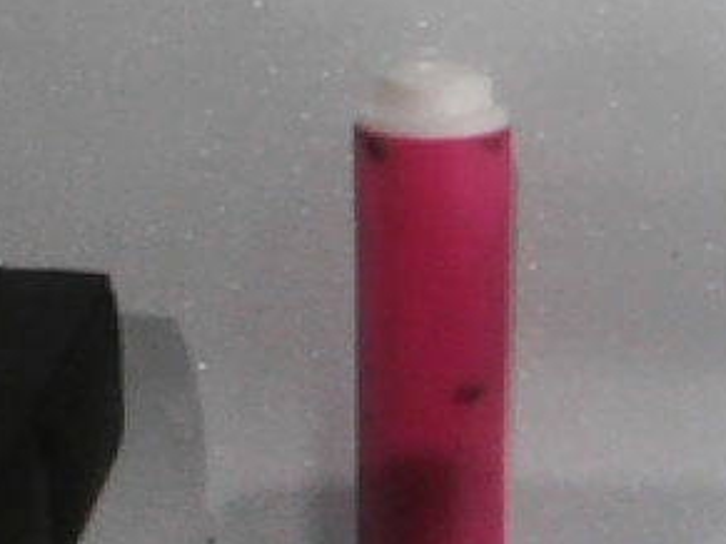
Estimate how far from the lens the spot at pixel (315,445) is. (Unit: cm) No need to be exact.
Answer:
14 cm.
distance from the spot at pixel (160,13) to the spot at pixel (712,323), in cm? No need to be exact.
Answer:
7 cm.
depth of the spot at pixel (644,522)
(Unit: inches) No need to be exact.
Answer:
6 in.
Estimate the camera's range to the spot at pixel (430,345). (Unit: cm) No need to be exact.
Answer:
12 cm.
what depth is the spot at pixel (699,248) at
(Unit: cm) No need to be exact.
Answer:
13 cm.
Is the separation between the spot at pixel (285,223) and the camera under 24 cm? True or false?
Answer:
True.
